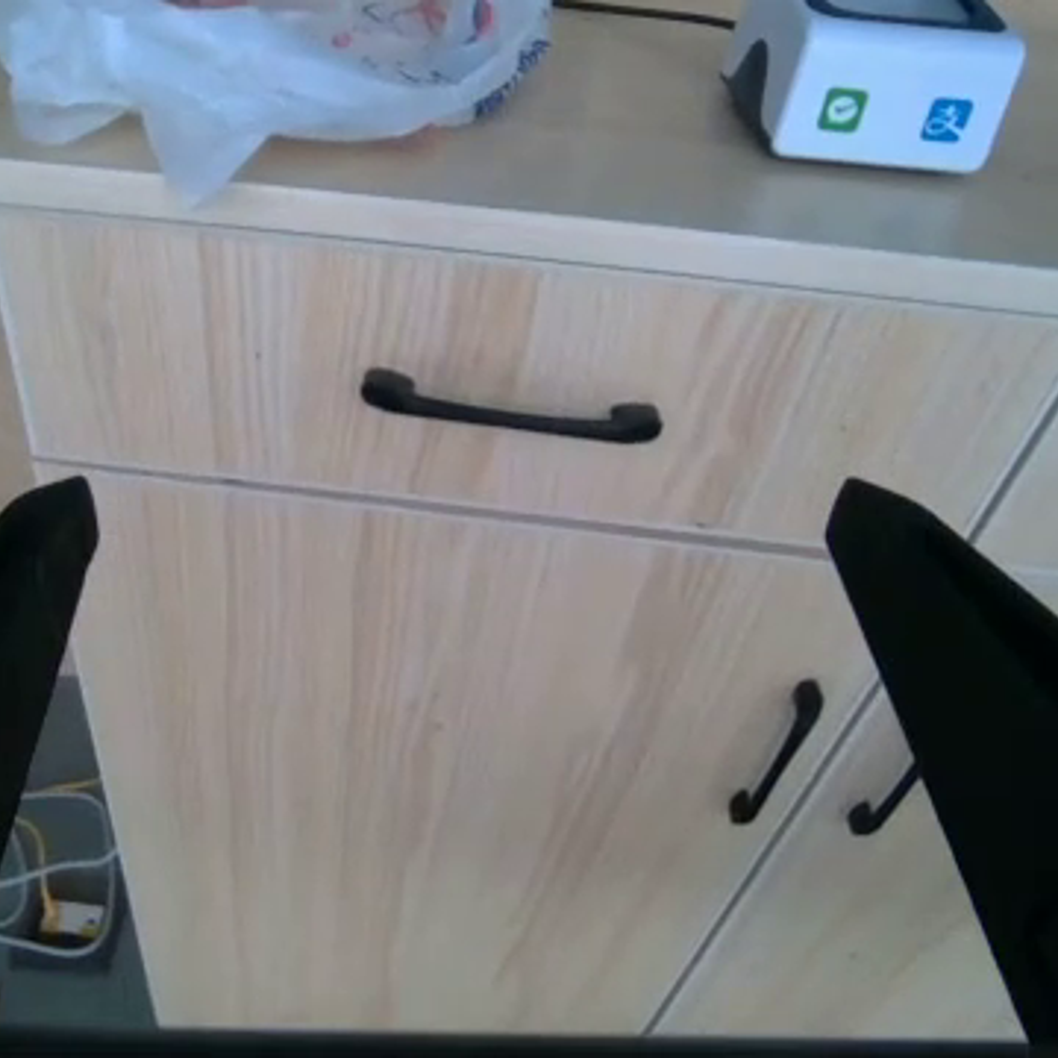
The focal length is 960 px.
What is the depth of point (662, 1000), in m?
0.808
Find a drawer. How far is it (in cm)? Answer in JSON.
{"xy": [339, 324], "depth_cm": 39.2}
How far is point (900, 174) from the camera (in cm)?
41.0
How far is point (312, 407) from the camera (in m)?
0.422
